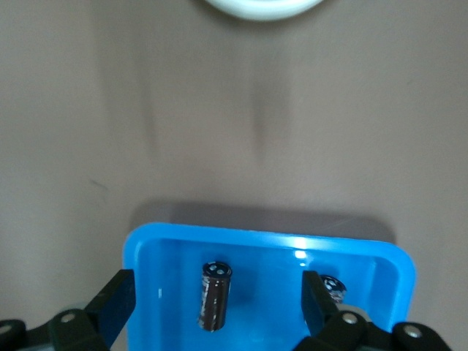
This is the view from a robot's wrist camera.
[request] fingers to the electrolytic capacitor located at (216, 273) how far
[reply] 10.3 centimeters from the fingertips.
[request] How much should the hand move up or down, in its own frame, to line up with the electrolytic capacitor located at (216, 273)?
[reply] Move the gripper 3.5 centimeters down.
